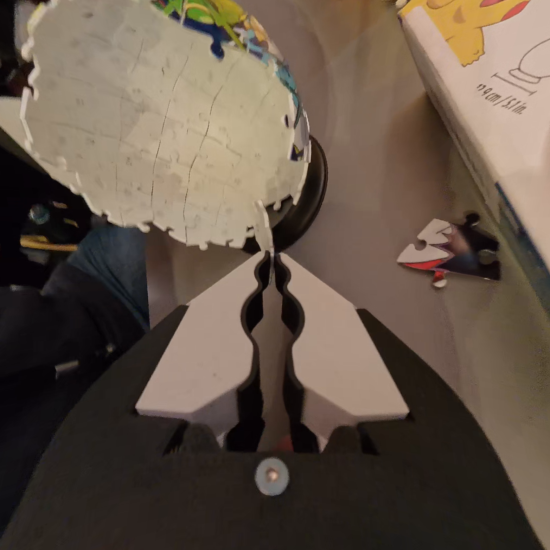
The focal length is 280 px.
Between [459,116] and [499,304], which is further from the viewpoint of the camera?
[499,304]

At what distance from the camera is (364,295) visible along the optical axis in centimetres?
15.1

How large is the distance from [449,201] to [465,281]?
3.8 centimetres

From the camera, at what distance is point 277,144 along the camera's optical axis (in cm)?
18.6

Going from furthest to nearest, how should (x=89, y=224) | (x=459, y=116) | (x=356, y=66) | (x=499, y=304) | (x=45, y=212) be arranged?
(x=89, y=224) → (x=45, y=212) → (x=356, y=66) → (x=499, y=304) → (x=459, y=116)

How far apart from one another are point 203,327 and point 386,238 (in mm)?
108

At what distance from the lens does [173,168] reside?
0.205 metres

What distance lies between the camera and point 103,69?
0.512 feet

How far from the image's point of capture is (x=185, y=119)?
19.6 cm

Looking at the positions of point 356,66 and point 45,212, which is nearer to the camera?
point 356,66

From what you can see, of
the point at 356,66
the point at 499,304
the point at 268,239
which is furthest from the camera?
the point at 356,66

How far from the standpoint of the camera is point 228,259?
0.223m

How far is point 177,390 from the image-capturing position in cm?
6.7

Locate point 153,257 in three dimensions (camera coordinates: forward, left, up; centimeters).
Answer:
(29.5, 12.8, 1.8)

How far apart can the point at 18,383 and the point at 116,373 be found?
0.231 m

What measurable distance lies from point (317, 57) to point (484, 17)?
13.1cm

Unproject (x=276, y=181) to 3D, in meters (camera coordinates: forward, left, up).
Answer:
(0.191, -0.001, 0.062)

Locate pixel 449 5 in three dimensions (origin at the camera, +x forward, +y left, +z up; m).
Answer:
(0.100, -0.059, 0.092)

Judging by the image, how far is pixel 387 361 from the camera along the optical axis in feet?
0.250

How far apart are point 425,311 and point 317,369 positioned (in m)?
0.083

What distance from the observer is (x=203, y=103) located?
7.46 inches

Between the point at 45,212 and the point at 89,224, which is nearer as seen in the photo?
the point at 45,212

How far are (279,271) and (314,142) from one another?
10.3 centimetres
